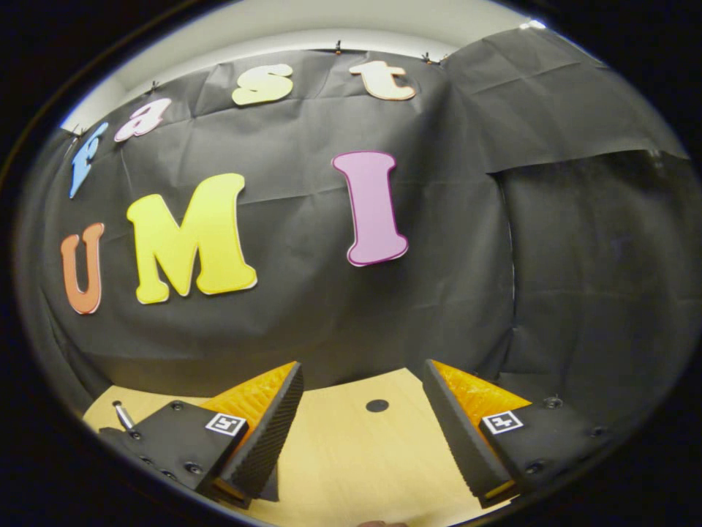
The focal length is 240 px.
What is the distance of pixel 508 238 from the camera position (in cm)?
67.3

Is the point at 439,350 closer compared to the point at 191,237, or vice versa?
the point at 191,237

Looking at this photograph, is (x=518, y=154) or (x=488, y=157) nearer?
(x=518, y=154)

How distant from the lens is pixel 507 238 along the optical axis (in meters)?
0.671

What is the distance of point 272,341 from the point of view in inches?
21.33

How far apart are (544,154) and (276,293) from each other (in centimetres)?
88.5

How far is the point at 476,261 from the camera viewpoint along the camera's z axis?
0.652 metres

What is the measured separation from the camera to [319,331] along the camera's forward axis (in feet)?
1.911

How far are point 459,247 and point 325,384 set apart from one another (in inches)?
24.43

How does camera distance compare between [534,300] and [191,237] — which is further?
[534,300]

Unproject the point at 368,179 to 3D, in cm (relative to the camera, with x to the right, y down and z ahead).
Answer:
(4.3, -24.1, 56.0)

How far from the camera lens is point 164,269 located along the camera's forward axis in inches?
18.31

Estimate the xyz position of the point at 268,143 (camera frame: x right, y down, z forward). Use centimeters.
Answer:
(-23.2, -37.5, 54.1)

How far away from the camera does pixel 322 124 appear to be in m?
0.579

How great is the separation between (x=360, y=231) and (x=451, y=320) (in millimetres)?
410

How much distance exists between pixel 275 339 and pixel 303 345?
0.076 m

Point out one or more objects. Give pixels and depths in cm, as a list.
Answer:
- black wall [551, 241]: 52.7 cm

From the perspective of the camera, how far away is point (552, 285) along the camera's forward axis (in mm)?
543
